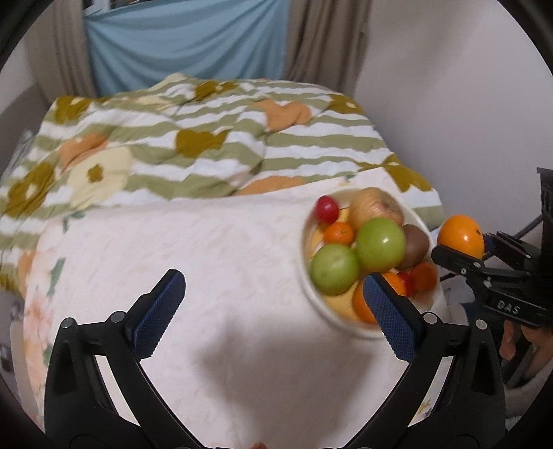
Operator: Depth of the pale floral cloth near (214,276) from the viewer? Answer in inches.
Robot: 8.8
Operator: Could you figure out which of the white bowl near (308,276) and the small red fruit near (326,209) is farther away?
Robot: small red fruit
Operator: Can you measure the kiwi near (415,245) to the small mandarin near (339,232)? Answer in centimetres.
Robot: 10.2
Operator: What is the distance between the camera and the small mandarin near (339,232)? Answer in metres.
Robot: 0.229
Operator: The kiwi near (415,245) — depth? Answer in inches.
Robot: 8.6
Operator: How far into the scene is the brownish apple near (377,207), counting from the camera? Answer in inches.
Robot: 8.5
